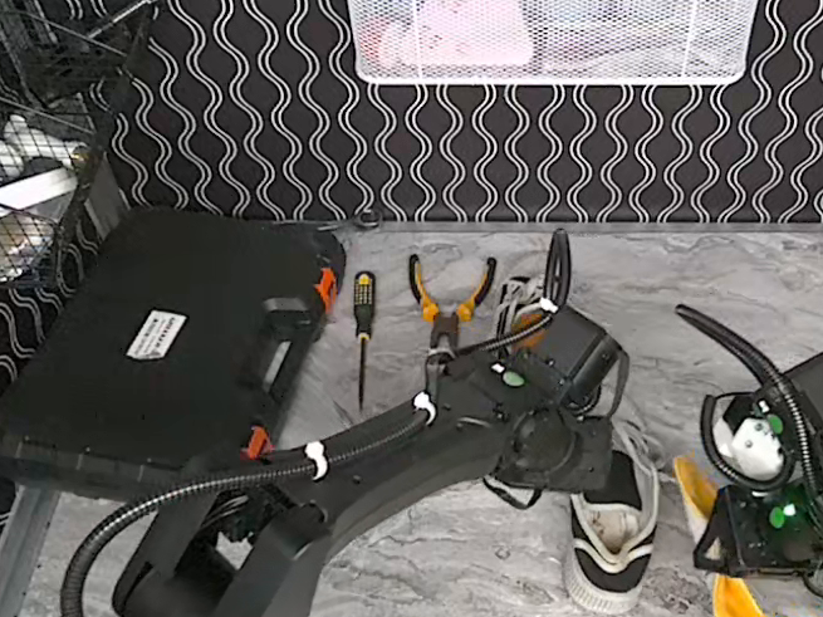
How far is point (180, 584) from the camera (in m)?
0.509
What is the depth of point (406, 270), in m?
1.179
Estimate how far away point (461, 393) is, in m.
0.639
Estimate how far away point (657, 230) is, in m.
1.261
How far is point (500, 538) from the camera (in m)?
0.954
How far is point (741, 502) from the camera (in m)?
0.724
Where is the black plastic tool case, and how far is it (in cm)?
(163, 365), 102.0 cm
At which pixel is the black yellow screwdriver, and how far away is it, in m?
(365, 282), 1.135 m
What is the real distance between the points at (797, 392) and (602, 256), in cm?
58.2
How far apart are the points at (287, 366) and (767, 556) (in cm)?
57.6
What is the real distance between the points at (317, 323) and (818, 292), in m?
0.616
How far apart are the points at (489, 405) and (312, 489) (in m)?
0.150
